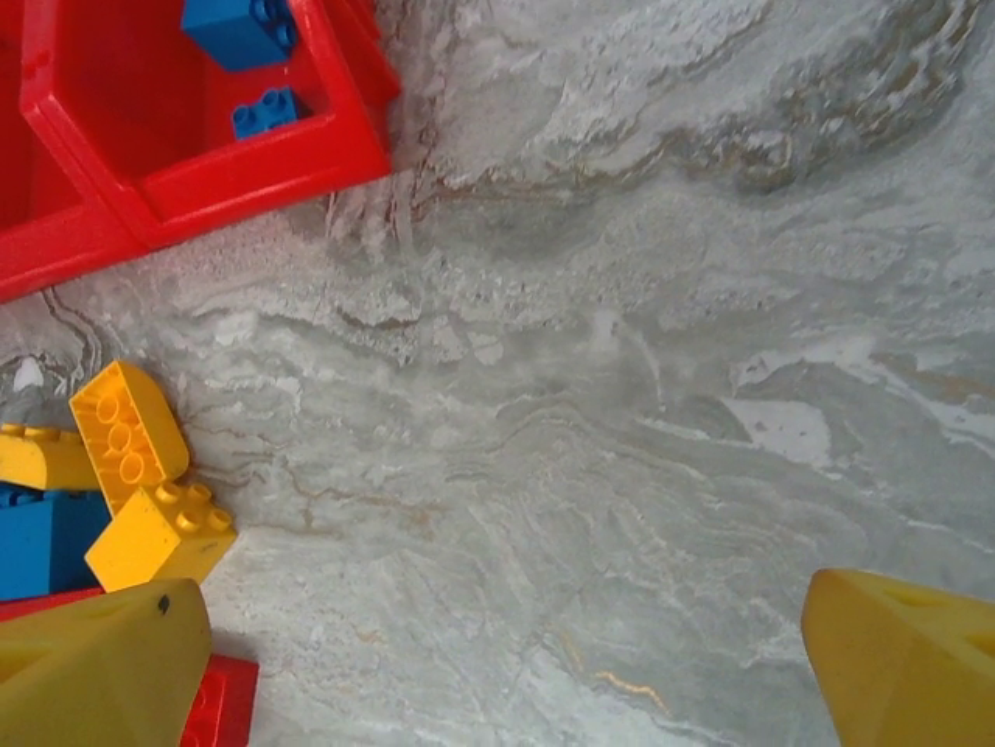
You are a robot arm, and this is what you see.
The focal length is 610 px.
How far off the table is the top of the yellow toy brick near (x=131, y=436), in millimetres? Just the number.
23
